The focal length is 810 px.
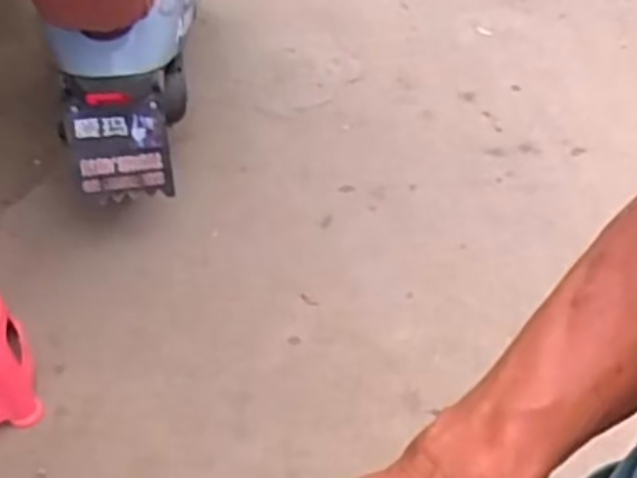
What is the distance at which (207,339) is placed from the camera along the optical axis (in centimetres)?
175.1

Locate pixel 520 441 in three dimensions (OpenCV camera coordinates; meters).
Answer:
(0.092, 0.093, 0.370)

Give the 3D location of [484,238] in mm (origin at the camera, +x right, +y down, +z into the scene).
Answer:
(420, -1, 2061)

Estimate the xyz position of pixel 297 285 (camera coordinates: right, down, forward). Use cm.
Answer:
(-4.9, 10.9, 189.7)

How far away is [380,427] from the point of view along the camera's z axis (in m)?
1.63

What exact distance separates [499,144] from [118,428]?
1349 millimetres

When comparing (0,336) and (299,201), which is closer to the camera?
(0,336)

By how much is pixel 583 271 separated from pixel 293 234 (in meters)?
1.62

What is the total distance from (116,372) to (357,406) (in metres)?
0.51

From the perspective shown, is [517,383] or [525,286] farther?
[525,286]

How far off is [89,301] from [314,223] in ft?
1.93

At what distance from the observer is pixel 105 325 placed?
1.79 metres

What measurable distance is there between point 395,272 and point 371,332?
19.3 cm

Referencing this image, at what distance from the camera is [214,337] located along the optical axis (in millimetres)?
1758

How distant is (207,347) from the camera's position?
1738 mm

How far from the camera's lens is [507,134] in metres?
2.37

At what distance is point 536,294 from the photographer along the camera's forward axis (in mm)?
1959

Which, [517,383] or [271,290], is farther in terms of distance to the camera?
[271,290]

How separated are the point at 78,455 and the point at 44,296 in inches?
17.50

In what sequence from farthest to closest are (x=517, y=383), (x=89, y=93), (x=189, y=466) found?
(x=89, y=93) → (x=189, y=466) → (x=517, y=383)

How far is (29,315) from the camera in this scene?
1.78m

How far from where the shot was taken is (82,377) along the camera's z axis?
1692 mm

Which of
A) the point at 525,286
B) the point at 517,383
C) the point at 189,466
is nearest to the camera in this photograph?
the point at 517,383
